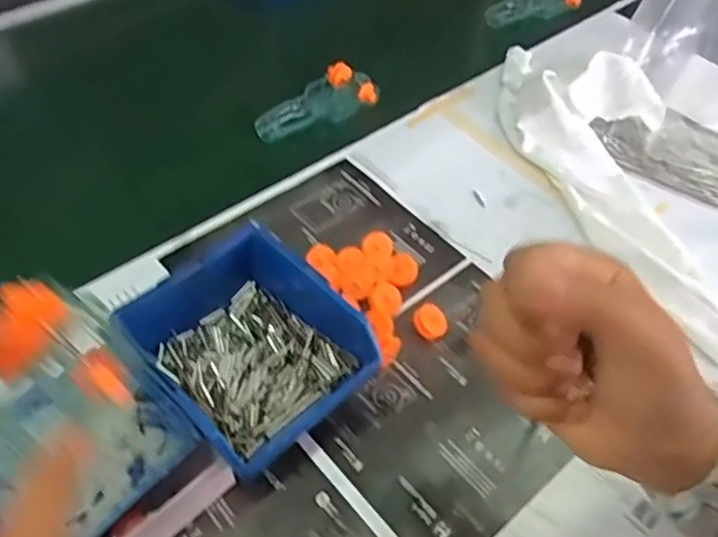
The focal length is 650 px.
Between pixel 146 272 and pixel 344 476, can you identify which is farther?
pixel 146 272

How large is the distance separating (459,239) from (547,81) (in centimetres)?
17.2

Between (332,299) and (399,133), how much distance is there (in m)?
0.236

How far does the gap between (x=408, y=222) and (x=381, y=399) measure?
0.159 meters

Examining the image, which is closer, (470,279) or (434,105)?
(470,279)

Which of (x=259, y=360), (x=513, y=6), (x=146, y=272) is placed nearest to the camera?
(x=259, y=360)

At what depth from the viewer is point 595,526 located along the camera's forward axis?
0.370 m

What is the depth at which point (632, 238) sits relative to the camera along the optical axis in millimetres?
488

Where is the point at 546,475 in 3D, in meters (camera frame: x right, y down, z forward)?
(0.111, 0.122, 0.384)

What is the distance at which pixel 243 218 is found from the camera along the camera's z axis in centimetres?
50.8

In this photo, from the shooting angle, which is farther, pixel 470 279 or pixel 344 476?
pixel 470 279

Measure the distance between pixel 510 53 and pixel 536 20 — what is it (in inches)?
5.67

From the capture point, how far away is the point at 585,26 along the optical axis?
29.06 inches

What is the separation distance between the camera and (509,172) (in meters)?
0.560

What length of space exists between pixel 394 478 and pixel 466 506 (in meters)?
0.044

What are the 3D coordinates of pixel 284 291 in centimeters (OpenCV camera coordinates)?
(-4.9, 1.6, 43.1)

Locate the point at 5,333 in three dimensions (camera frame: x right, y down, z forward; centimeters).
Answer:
(-13.6, 2.5, 25.1)

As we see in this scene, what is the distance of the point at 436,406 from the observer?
1.358 ft

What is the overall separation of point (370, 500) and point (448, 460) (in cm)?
5.3

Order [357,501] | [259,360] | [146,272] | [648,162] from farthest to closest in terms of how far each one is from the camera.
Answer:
[648,162] > [146,272] > [259,360] > [357,501]

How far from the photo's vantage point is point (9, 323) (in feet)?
0.826

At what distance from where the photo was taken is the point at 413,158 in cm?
55.7

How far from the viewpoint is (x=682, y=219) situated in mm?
531
